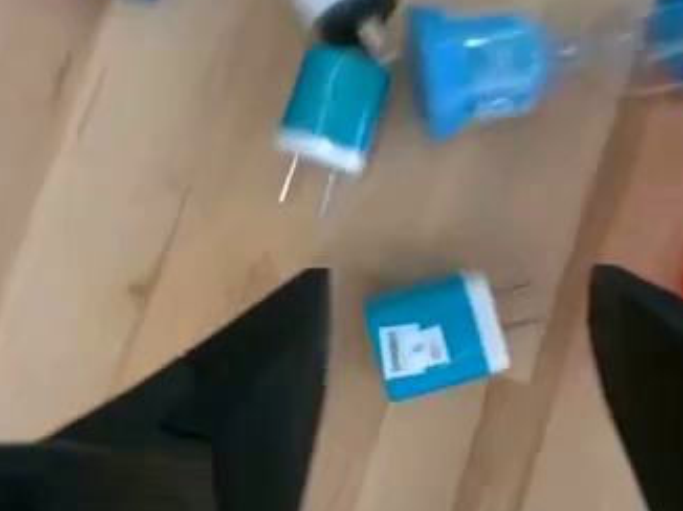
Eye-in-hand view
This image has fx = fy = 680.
Q1. Would a robot that believes the teal round plug is further left than the blue sand timer in this view be mistaken?
(A) no
(B) yes
A1. (A) no

Q2. To centre the blue sand timer in the photo, should the camera be panned right or left?
(A) right
(B) left
A2. (A) right

Q3. With only rightward moves allowed in the camera's view, which of the teal square charger or the teal round plug should be moved to close the gap between them?
(A) the teal round plug
(B) the teal square charger
A3. (A) the teal round plug

